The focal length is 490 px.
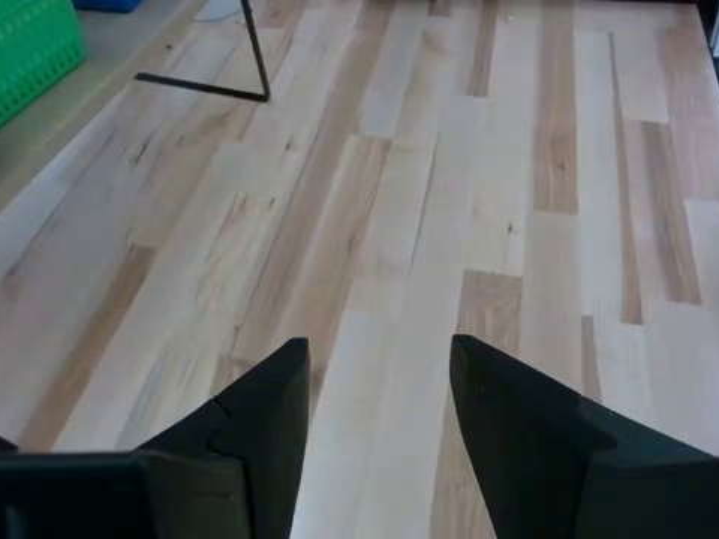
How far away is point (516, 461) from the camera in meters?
0.076

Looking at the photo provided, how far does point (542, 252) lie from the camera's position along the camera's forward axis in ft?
1.359

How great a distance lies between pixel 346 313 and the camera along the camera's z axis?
386mm

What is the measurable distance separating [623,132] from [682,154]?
56 millimetres

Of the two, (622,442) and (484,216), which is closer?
(622,442)

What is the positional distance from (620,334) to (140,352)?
1.206 ft

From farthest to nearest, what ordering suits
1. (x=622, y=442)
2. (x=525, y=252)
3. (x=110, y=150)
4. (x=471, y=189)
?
1. (x=110, y=150)
2. (x=471, y=189)
3. (x=525, y=252)
4. (x=622, y=442)

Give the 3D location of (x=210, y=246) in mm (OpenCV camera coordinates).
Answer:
(-134, -21, 430)

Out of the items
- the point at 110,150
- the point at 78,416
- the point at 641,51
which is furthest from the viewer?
the point at 641,51

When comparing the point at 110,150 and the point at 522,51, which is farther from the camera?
the point at 522,51

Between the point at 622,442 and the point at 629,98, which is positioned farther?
the point at 629,98

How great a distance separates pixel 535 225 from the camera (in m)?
0.431

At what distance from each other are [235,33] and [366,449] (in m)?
0.552

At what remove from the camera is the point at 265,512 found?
0.067 meters

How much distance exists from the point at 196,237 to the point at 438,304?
0.223 metres

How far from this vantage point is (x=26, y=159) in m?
0.282

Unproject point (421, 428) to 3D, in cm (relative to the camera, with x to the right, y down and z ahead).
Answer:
(4.2, 11.0, 33.4)

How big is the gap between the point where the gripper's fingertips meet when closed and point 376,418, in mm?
244

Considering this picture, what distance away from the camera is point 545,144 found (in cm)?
48.9

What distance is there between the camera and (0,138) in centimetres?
29.1

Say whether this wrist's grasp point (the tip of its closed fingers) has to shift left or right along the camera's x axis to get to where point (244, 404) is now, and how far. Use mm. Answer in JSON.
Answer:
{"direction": "left", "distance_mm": 21}

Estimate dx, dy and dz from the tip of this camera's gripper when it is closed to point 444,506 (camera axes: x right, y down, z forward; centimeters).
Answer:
(4.9, 12.9, 19.6)

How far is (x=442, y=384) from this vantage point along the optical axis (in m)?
0.351

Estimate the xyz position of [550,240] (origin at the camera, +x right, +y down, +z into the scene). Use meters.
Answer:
(0.162, -0.025, 0.421)

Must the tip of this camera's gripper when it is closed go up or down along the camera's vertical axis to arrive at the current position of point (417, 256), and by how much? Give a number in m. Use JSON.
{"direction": "up", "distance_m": 0.031}

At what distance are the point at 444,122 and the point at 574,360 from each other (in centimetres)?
27.6

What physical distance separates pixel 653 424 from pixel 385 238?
238 millimetres
